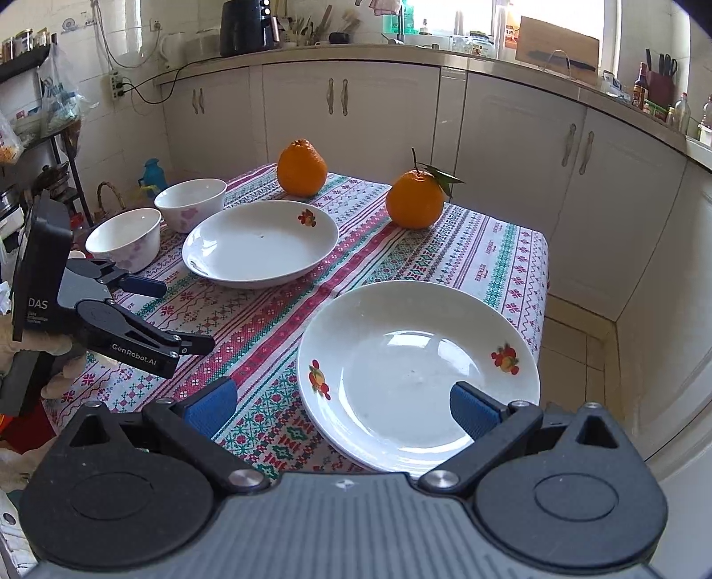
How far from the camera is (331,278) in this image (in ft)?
1.187

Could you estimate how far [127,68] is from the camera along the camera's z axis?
1.156 metres

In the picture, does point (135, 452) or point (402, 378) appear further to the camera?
point (402, 378)

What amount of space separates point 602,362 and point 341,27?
1.870m

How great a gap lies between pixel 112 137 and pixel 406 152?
1.554 metres

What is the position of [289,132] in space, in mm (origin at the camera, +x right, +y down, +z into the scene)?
(-227, -723, 1242)

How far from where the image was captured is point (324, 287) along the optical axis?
345mm

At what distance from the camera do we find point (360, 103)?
1.022m

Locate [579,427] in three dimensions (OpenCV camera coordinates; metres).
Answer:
(0.063, 0.032, 0.068)

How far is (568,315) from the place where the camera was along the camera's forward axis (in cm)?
104.1

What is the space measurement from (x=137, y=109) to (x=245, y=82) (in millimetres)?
757

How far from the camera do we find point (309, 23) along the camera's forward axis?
4.031 ft

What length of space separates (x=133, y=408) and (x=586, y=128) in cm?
115.5

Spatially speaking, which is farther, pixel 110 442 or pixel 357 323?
pixel 357 323

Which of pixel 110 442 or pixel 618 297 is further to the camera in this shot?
pixel 618 297

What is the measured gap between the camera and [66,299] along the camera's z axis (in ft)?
0.576

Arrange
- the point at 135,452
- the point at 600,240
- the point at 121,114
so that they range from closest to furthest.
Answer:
the point at 135,452, the point at 600,240, the point at 121,114

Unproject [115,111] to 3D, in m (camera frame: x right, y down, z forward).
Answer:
(-1.239, -1.052, 1.248)

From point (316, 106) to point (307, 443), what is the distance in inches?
48.80

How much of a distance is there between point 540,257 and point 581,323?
87.9 cm

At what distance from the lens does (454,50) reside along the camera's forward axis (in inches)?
40.16

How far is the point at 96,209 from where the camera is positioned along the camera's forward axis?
1391mm

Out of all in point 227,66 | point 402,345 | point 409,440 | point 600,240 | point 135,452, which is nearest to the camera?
point 135,452
